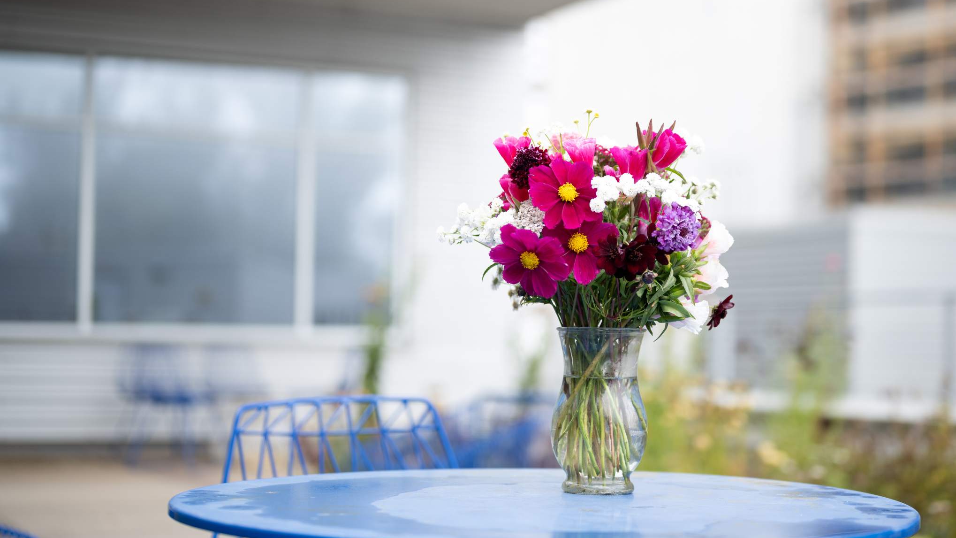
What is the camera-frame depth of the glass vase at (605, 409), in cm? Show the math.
Edge pixels: (598, 327), (598, 494)
Physical size across the line of sight ≈ 27.6 cm
Apparent size = 494 - 327 = 167 px
Focal length ≈ 1210 px
Depth = focal length × physical size / apparent size = 1210 × 27.6 / 167 = 200.0 cm
